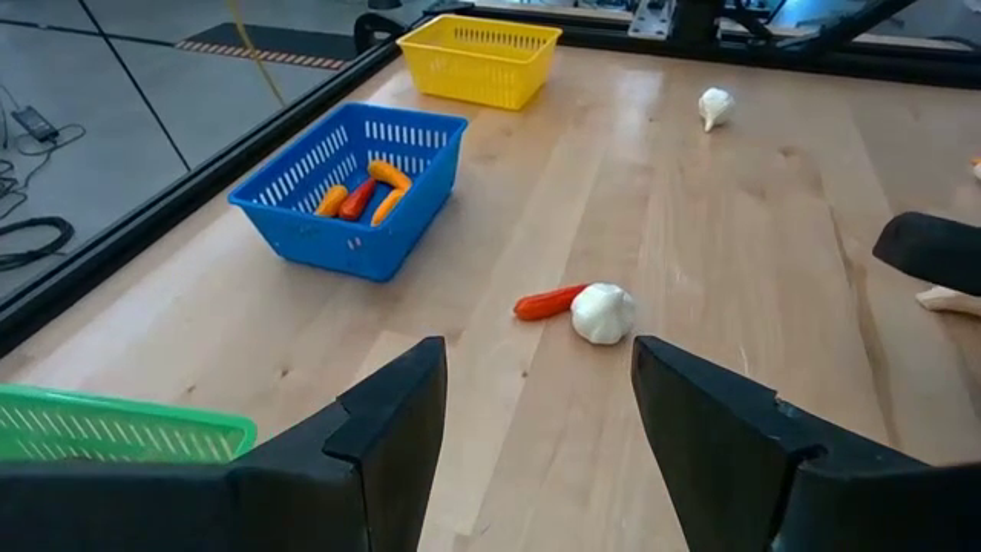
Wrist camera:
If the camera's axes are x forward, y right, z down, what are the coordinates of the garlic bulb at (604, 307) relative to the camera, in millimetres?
286, 63, 15

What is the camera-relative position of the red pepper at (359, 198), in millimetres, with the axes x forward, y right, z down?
391, -106, -65

